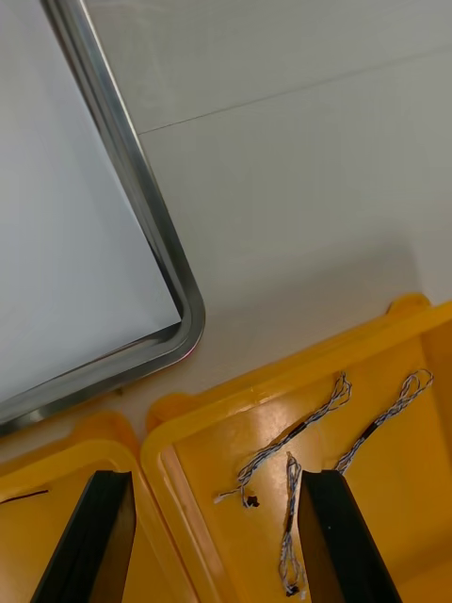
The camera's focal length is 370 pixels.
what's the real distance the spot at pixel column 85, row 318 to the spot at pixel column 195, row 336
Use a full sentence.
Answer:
The actual distance between the spot at pixel column 85, row 318 and the spot at pixel column 195, row 336 is close to 9.1 centimetres.
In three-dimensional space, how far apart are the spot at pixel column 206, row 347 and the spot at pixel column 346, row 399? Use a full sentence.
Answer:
The distance separating the spot at pixel column 206, row 347 and the spot at pixel column 346, row 399 is roughly 14.8 centimetres.
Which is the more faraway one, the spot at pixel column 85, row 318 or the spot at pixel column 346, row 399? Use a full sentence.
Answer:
Of the spot at pixel column 85, row 318 and the spot at pixel column 346, row 399, the one with the larger depth is the spot at pixel column 346, row 399.
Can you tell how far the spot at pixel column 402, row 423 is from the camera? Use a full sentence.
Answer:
The spot at pixel column 402, row 423 appears at a camera distance of 38.0 centimetres.
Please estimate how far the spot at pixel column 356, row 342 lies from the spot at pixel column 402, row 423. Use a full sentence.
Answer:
A straight line from the spot at pixel column 356, row 342 to the spot at pixel column 402, row 423 would be 15.4 centimetres long.
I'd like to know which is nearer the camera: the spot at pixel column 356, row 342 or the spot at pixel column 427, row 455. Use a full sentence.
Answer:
Depth-wise, of the spot at pixel column 356, row 342 and the spot at pixel column 427, row 455, the nearer is the spot at pixel column 356, row 342.
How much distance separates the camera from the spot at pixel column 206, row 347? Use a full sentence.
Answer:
As far as I can tell, the spot at pixel column 206, row 347 is 32.8 centimetres from the camera.
